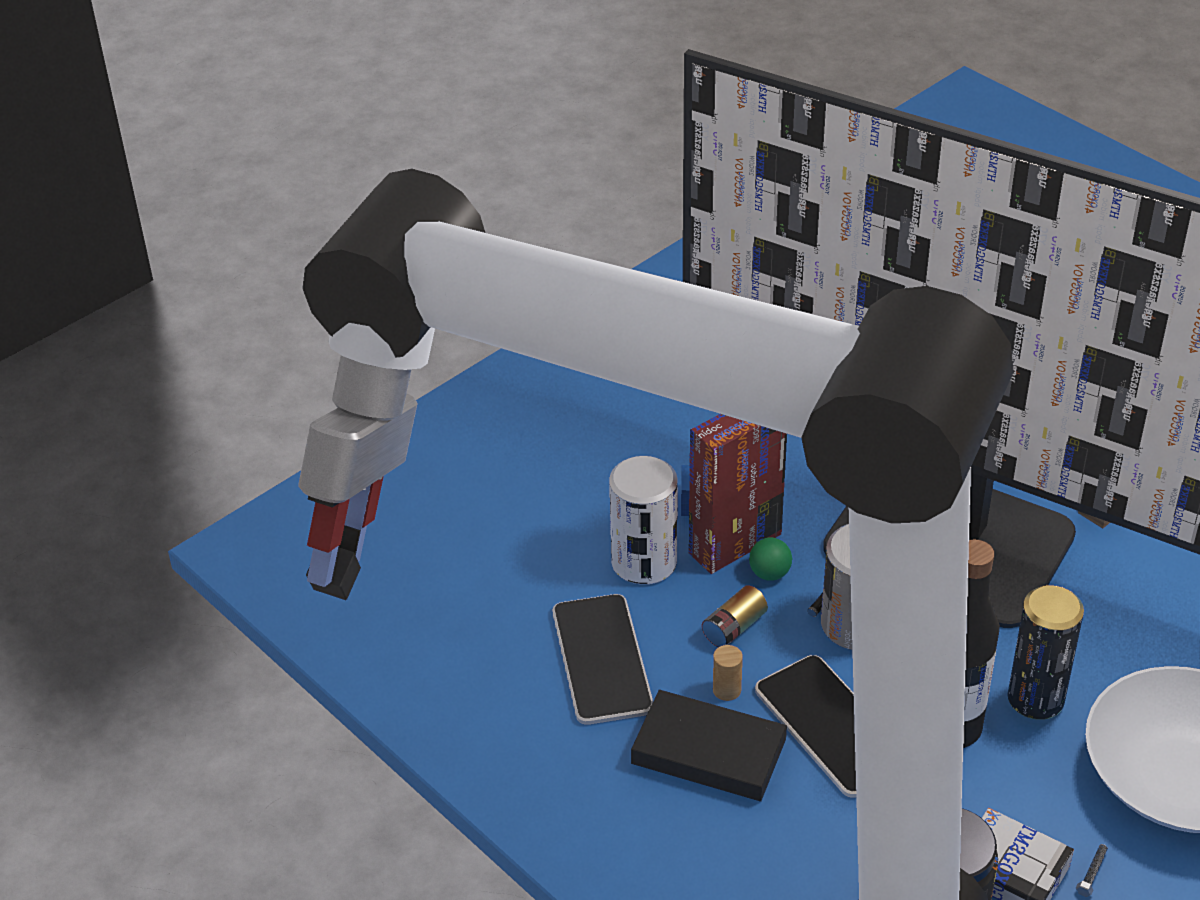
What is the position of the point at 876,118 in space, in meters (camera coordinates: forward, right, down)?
(1.768, 0.242, -0.290)

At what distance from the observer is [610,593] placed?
201.5 centimetres

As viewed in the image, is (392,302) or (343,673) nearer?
(392,302)

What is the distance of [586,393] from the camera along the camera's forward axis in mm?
2232

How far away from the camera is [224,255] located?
3658 millimetres

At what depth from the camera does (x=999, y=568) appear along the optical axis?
201.4 cm

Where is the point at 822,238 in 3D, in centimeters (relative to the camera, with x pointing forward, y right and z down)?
(188.6, 20.7, -19.7)

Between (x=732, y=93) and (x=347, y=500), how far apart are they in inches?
22.33

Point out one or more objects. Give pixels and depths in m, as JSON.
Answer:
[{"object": "can", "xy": [1045, 652], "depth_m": 1.818}, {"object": "box", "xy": [734, 489], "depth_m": 1.969}]

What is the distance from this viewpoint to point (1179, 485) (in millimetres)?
1848

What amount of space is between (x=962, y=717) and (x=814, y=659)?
562mm

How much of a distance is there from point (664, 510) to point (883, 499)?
765 mm

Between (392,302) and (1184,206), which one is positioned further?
(1184,206)

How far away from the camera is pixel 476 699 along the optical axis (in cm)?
192.0

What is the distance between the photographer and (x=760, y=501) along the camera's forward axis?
6.592ft

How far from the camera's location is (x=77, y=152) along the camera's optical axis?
10.976ft

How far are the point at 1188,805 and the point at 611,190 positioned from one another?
2183 millimetres

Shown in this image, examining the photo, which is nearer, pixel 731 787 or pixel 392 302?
pixel 392 302
